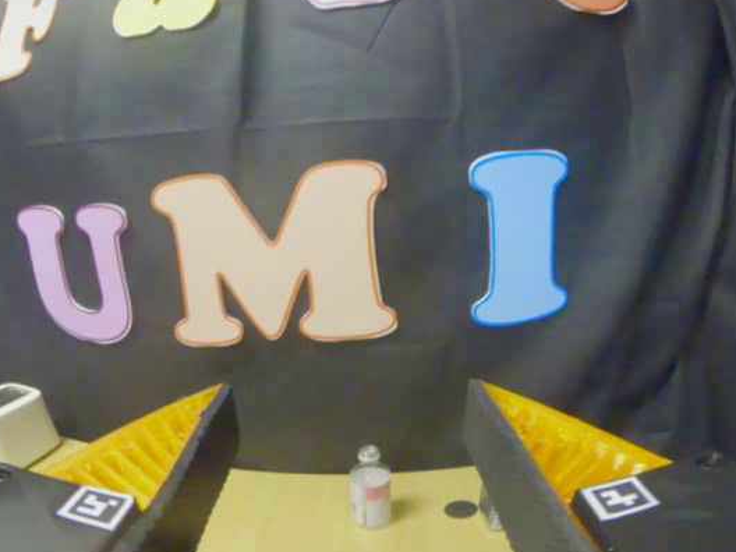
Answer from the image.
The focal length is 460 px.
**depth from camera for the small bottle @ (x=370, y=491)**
Looks like 58.7 cm.

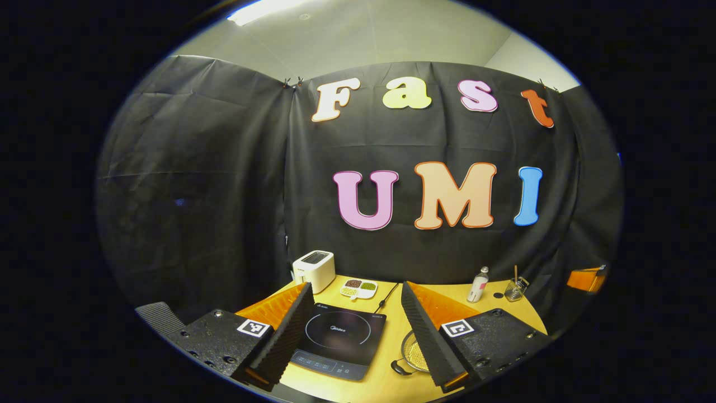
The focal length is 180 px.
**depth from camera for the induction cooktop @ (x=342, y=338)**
Looks like 37.1 cm.

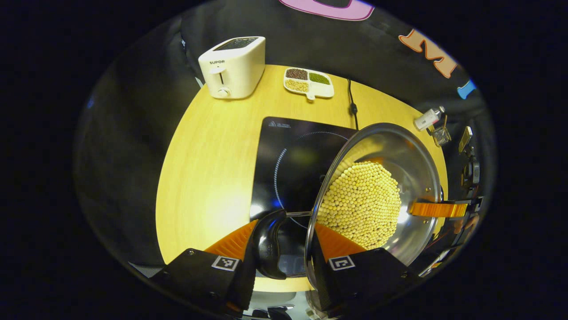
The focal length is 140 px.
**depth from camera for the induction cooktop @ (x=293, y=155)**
Looks like 25.1 cm.

